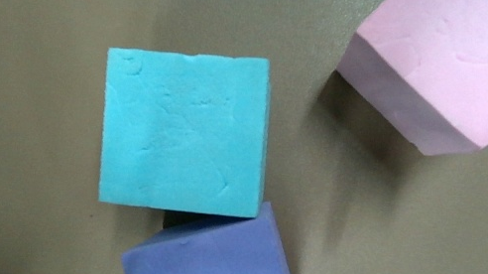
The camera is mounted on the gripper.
The span of the light blue block at x=184, y=134 from edge to edge is 6.1 cm.
The distance between the camera and the light blue block at x=184, y=134 comes out to 14.4 cm.
The 3D distance between the pink block at x=462, y=49 and the light blue block at x=184, y=134 comes to 10.5 cm.
